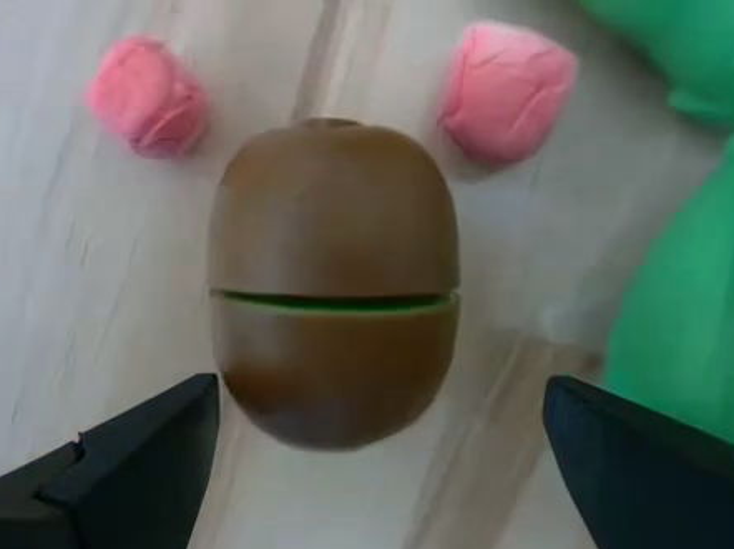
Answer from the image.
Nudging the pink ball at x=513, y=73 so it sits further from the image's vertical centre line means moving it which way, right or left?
right
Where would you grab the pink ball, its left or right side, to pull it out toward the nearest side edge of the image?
right
